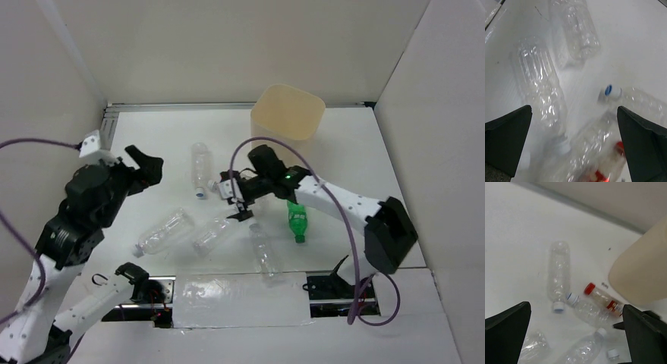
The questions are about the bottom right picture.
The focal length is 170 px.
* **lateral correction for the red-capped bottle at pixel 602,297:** right
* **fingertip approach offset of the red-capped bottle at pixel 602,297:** 23.8 centimeters
